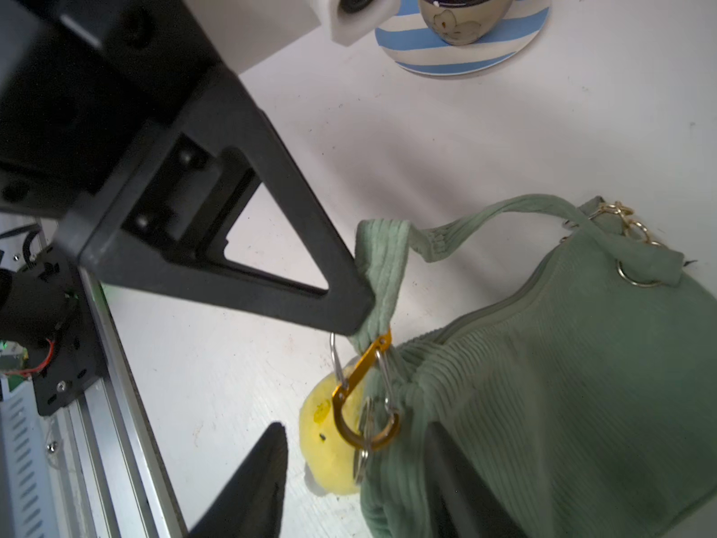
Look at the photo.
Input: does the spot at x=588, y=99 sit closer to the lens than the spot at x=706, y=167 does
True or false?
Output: False
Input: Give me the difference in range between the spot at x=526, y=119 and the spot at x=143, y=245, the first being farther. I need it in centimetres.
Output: 22.6
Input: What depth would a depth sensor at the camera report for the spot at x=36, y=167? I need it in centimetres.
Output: 6.8
